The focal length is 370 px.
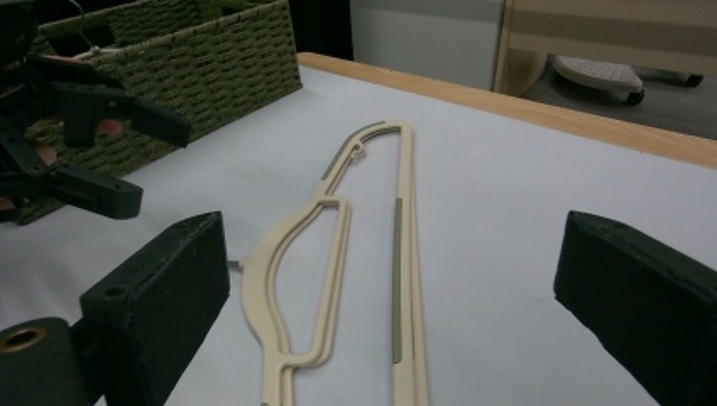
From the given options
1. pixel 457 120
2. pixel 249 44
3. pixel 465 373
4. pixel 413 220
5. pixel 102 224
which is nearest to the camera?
pixel 465 373

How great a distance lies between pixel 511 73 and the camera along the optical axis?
59.98 inches

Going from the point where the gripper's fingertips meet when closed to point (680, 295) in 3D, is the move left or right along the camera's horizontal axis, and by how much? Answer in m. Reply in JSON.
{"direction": "right", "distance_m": 0.047}

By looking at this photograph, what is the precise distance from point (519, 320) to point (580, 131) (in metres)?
0.29

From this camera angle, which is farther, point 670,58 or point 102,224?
point 670,58

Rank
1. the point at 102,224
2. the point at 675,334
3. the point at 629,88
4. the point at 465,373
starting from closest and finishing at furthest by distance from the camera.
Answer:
the point at 675,334 < the point at 465,373 < the point at 102,224 < the point at 629,88

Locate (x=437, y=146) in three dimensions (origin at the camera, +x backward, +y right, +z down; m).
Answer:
(-0.391, 0.084, -0.060)

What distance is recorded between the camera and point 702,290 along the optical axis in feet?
0.20

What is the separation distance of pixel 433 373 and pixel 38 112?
294 millimetres

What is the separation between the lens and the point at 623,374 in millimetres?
201

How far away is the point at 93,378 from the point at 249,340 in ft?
0.64

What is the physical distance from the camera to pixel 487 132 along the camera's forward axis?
402 mm

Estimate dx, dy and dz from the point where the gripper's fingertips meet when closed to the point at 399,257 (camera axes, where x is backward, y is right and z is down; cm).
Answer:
(-16.5, 2.3, 3.5)

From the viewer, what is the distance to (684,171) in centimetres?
32.2

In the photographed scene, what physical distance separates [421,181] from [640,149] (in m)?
0.24

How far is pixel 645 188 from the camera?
310 mm

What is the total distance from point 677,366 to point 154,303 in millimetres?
93

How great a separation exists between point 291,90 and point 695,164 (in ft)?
1.56

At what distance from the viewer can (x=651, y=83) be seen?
1.69 meters

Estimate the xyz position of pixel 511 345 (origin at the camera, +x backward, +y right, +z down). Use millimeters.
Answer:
(-219, 92, 86)

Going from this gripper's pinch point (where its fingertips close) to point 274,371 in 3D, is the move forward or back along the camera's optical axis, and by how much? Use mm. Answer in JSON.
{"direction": "forward", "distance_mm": 107}

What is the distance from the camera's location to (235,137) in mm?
450

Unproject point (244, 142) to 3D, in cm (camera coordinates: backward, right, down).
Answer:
(-43.9, -13.5, -7.1)

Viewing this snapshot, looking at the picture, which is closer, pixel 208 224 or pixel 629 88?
pixel 208 224

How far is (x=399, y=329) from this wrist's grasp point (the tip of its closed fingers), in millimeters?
142

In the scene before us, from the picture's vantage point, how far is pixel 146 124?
26.3 cm
